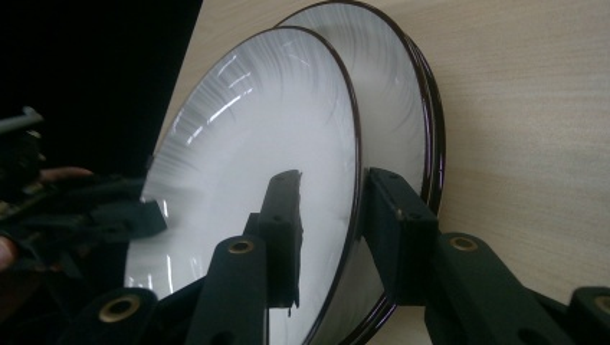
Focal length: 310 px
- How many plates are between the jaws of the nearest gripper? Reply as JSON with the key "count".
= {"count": 1}
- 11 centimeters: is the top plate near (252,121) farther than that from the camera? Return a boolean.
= true
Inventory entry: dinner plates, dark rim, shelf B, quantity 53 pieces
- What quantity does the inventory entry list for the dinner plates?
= 53 pieces
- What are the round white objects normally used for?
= Serving food
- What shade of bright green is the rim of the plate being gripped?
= The plate's rim is dark brown, not bright green.
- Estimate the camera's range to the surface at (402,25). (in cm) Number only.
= 17.1
